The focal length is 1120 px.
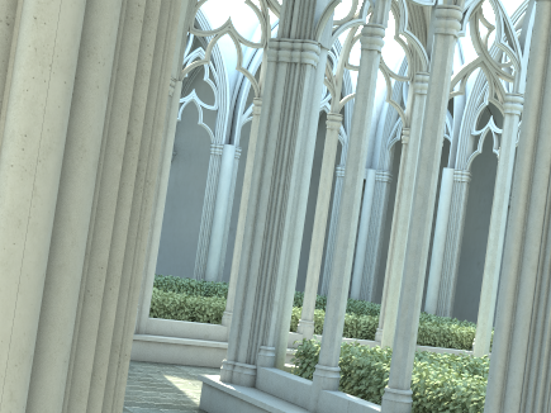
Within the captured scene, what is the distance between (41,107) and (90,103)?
16cm

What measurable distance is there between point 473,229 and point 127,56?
28.5m

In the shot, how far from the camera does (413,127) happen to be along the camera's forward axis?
12.9 m

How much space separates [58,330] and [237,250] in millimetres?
14603

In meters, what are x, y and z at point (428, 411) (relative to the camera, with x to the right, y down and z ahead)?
(1.33, 1.77, 9.73)

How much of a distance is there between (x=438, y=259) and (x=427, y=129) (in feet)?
48.1

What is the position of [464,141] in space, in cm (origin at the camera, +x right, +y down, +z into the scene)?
(404, -139, 2393)

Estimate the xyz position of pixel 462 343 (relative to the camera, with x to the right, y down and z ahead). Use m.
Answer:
(3.22, 2.36, 19.25)

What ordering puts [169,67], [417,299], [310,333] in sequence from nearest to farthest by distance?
[169,67]
[417,299]
[310,333]

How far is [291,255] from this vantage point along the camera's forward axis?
12.1 m

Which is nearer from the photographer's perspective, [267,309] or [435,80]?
[435,80]

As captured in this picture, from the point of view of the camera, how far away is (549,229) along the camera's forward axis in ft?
25.5

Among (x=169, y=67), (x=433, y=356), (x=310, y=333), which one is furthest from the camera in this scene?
(x=310, y=333)

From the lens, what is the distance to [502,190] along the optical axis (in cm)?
1337

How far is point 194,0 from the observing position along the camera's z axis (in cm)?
1662

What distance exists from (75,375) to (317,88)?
9.88 m

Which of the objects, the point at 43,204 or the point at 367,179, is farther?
the point at 367,179

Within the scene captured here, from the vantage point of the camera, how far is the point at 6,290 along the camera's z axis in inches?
88.3

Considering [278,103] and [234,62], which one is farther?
[234,62]

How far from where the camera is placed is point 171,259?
29.9 metres

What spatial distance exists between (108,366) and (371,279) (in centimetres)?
2435

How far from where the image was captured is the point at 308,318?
57.3 feet

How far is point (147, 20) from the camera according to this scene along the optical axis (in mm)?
2580
